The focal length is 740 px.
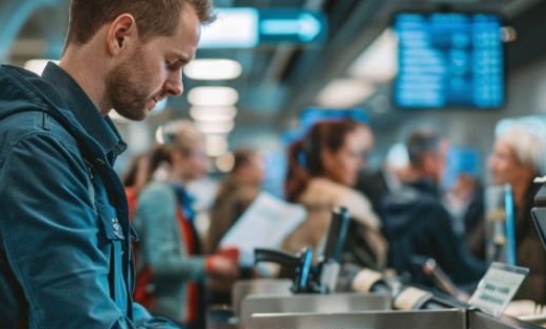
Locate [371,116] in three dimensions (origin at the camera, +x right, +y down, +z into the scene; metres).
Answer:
(2.54, -1.22, 18.97)

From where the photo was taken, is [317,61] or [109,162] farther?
[317,61]

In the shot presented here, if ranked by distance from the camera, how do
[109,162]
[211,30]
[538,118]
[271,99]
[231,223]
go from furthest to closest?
1. [271,99]
2. [538,118]
3. [211,30]
4. [231,223]
5. [109,162]

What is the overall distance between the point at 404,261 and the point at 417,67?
2.01m

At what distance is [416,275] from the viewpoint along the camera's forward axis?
4.08 m

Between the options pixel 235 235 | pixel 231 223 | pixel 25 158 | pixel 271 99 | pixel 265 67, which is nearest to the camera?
pixel 25 158

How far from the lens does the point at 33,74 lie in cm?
146

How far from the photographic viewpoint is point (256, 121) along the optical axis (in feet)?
73.4

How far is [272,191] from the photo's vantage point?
13922mm

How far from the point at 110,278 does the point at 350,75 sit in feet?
34.8

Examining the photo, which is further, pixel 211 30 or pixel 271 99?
pixel 271 99

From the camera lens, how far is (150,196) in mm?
3652

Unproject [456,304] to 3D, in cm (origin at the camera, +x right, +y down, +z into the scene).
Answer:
(51, 39, 205)

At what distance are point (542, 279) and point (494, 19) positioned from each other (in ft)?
14.3

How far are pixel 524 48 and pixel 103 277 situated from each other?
10238 millimetres

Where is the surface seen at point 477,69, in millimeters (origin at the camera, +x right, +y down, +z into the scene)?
(1681, -778, 6073)

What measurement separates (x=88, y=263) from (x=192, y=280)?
2543 millimetres

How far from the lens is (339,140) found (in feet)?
13.1

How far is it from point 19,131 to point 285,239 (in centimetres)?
270

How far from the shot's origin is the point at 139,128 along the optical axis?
17.8 m

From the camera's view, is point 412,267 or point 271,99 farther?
point 271,99

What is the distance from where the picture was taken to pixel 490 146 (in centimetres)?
1411

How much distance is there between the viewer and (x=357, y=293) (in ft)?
8.41
